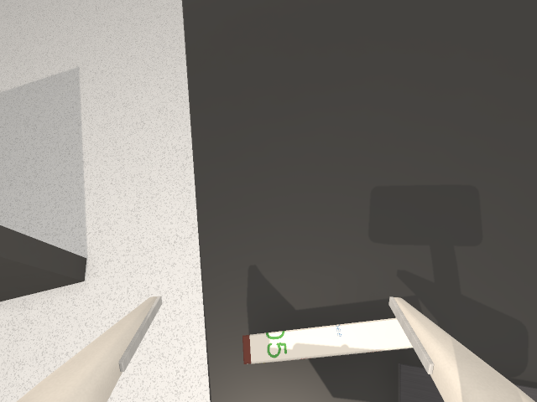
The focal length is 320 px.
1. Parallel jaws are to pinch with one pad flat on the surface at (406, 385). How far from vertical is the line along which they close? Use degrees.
0°.
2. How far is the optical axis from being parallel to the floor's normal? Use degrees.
29°.
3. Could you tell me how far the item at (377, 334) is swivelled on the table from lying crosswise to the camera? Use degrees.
5°.
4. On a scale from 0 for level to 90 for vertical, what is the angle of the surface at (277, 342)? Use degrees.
0°.
